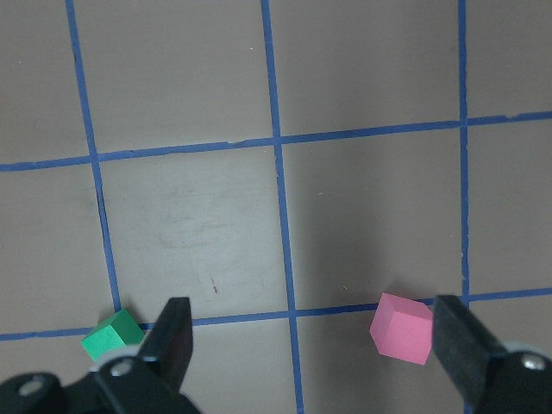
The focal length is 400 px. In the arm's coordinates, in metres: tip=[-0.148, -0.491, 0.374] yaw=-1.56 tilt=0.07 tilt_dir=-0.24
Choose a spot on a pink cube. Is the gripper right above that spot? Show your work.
Pink cube: at (403, 328)
Going straight down, the gripper lands at: (293, 194)
Error right in the picture ≈ 0.130 m
Error up in the picture ≈ -0.159 m
Picture right, in the arm's axes = (cos(yaw), sin(yaw)) = (cos(-1.56), sin(-1.56)) = (0.011, -1.000)
Picture up, in the arm's axes = (-sin(yaw), cos(yaw)) = (1.000, 0.011)
Move = error right · picture right + error up · picture up = 0.130 · (0.011, -1.000) + (-0.159) · (1.000, 0.011) = (-0.158, -0.132) m
New position = tip + move = (-0.148, -0.491) + (-0.158, -0.132) = (-0.306, -0.623) m
Length of the move = √((-0.158)² + (-0.132)²) = 0.206 m
Lined up (within 0.02 m)? 0.206 ≥ 0.02, so no
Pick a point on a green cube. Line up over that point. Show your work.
Green cube: at (111, 335)
Going straight down, the gripper lands at: (293, 194)
Error right in the picture ≈ -0.234 m
Error up in the picture ≈ -0.172 m
Picture right, in the arm's axes = (cos(yaw), sin(yaw)) = (cos(-1.56), sin(-1.56)) = (0.011, -1.000)
Picture up, in the arm's axes = (-sin(yaw), cos(yaw)) = (1.000, 0.011)
Move = error right · picture right + error up · picture up = -0.234 · (0.011, -1.000) + (-0.172) · (1.000, 0.011) = (-0.175, 0.232) m
New position = tip + move = (-0.148, -0.491) + (-0.175, 0.232) = (-0.323, -0.259) m
Length of the move = √((-0.175)² + 0.232²) = 0.291 m
Lined up before the move (within 0.02 m)? 0.291 ≥ 0.02, so no
